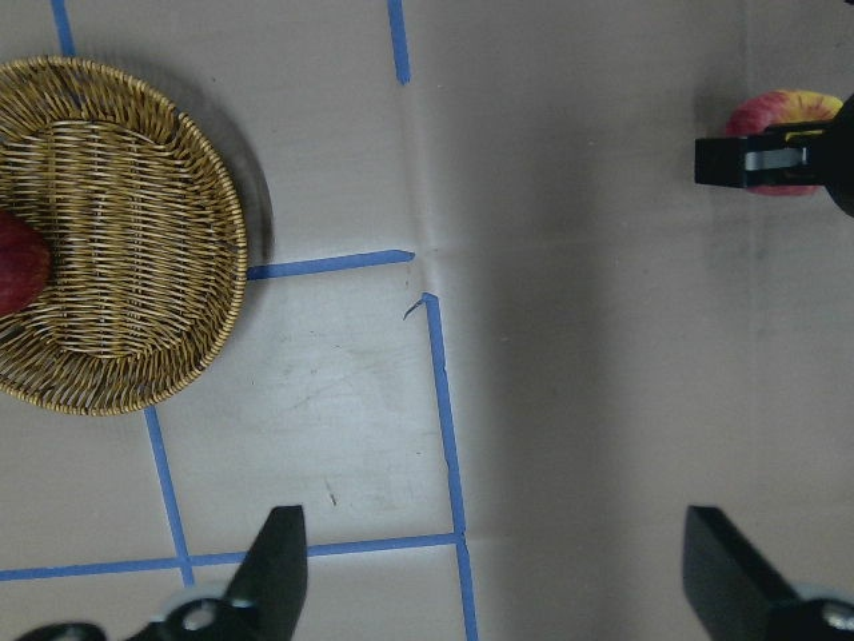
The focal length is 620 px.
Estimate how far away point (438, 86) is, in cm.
43.8
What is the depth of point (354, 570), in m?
0.529
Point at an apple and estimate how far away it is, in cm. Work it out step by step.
Pixel: (24, 254)
Endpoints: (25, 223), (25, 307)
Size in the image = 307 − 223 = 84 px
Physical size ≈ 6.0 cm
Depth = focal length × physical size / size in the image = 620 × 6.0 / 84 = 44.3 cm
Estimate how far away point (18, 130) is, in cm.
44.9
